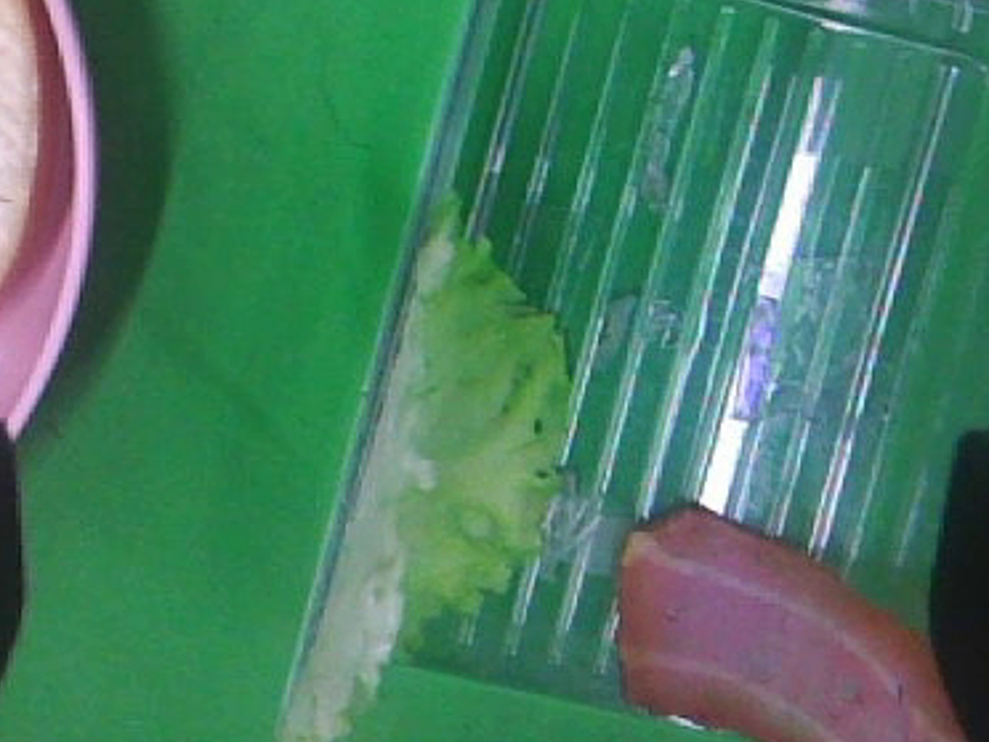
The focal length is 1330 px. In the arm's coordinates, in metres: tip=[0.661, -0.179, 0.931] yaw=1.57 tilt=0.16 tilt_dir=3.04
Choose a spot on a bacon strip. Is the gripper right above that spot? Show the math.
Bacon strip: at (745, 639)
Where the gripper would land: (451, 146)
Gap right in the image: about 0.071 m
Gap up in the image: about -0.116 m
Image right, in the arm's axes = (cos(yaw), sin(yaw)) = (cos(1.57), sin(1.57)) = (0.001, 1.000)
Image up, in the arm's axes = (-sin(yaw), cos(yaw)) = (-1.000, 0.001)
Move = gap right * image right + gap up * image up = 0.071 * (0.001, 1.000) + (-0.116) * (-1.000, 0.001) = (0.116, 0.071) m
Goal = tip + move = (0.661, -0.179) + (0.116, 0.071) = (0.777, -0.108) m
Length of the move = sqrt(0.116^2 + 0.071^2) = 0.136 m
Lined up (within 0.02 m)? 0.136 >= 0.02, so no
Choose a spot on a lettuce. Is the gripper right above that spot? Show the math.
Lettuce: at (458, 490)
Where the gripper would land: (451, 146)
Gap right in the image: about 0.002 m
Gap up in the image: about -0.078 m
Image right, in the arm's axes = (cos(yaw), sin(yaw)) = (cos(1.57), sin(1.57)) = (0.001, 1.000)
Image up, in the arm's axes = (-sin(yaw), cos(yaw)) = (-1.000, 0.001)
Move = gap right * image right + gap up * image up = 0.002 * (0.001, 1.000) + (-0.078) * (-1.000, 0.001) = (0.078, 0.002) m
Goal = tip + move = (0.661, -0.179) + (0.078, 0.002) = (0.739, -0.177) m
Length of the move = sqrt(0.078^2 + 0.002^2) = 0.078 m
Lined up (within 0.02 m)? 0.078 >= 0.02, so no
